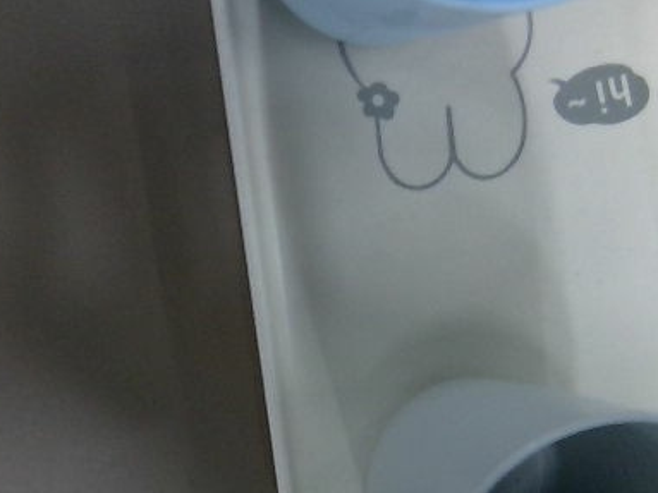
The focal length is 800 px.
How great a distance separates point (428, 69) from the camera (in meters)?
0.21

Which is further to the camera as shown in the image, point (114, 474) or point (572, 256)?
point (572, 256)

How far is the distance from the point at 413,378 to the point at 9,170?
116 millimetres

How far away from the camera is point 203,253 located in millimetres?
206

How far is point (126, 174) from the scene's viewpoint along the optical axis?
0.20 metres

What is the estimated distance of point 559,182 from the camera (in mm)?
222

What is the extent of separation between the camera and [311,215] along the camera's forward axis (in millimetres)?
209

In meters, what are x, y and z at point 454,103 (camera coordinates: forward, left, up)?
(0.215, -0.033, 0.038)

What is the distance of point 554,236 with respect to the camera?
0.22 metres

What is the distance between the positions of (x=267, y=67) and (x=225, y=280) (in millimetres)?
55

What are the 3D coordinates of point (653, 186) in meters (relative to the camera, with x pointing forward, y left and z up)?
(0.227, -0.092, 0.017)

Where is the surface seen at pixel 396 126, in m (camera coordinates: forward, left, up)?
(0.212, -0.018, 0.032)

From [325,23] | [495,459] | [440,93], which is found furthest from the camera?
[440,93]

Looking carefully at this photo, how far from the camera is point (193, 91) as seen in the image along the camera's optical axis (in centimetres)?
20.3

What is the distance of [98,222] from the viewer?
0.659 feet

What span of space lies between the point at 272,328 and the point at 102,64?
7.8 cm

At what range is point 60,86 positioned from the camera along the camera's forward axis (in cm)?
19.8

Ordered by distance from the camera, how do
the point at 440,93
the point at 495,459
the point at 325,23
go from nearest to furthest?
the point at 495,459, the point at 325,23, the point at 440,93

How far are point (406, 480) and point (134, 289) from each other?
0.08 metres

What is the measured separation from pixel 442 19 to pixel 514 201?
8.9cm

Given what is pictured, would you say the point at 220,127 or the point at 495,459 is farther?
the point at 220,127

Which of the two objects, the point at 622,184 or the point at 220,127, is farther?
the point at 622,184

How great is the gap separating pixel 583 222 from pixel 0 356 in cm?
15.9
